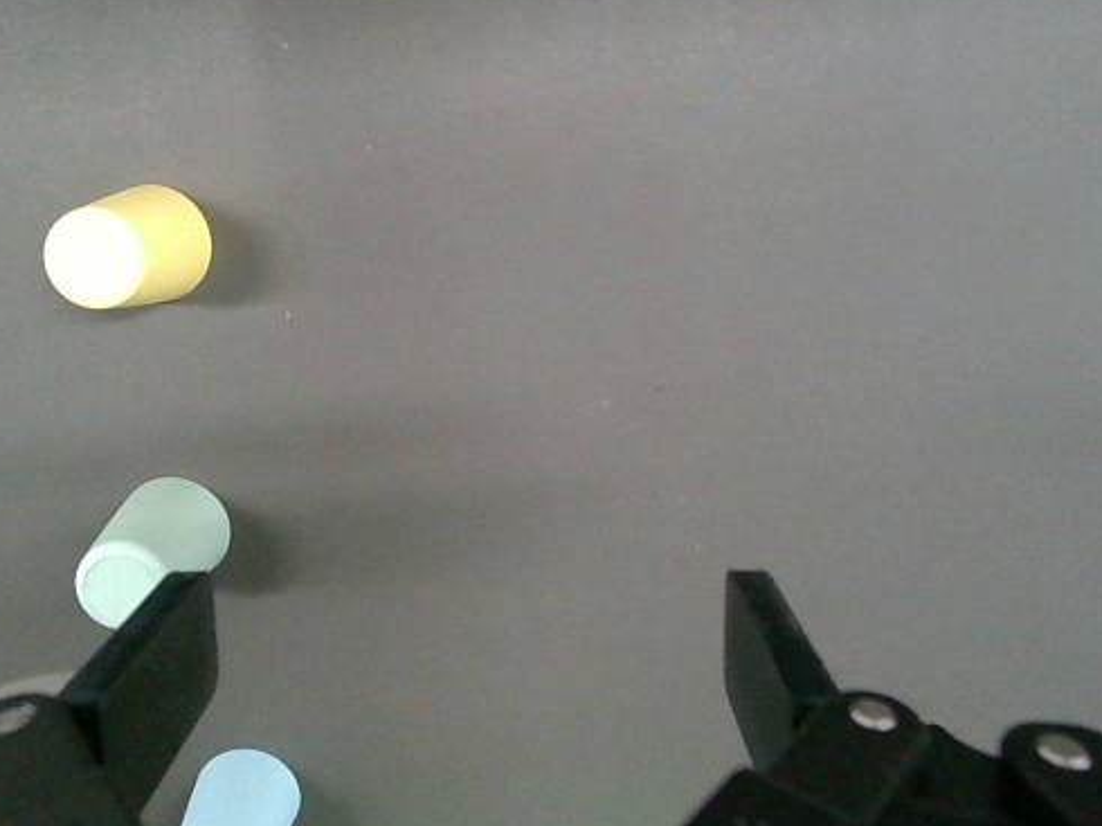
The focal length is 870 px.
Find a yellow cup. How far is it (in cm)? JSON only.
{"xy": [136, 248], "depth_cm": 48.2}
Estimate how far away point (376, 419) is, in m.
0.582
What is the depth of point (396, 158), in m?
0.555
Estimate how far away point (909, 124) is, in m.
0.556
